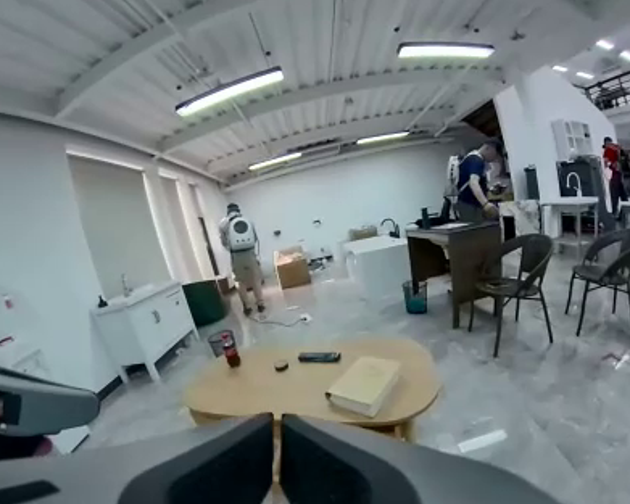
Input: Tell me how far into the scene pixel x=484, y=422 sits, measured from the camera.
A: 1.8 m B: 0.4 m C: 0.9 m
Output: C
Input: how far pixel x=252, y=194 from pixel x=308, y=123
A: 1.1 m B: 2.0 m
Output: B
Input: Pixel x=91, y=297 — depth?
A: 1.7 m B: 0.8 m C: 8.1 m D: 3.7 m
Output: A
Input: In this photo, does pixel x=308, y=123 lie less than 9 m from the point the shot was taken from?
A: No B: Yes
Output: B
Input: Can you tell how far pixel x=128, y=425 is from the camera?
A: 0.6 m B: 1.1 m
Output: B
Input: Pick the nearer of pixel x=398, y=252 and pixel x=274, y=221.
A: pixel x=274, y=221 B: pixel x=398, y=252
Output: B
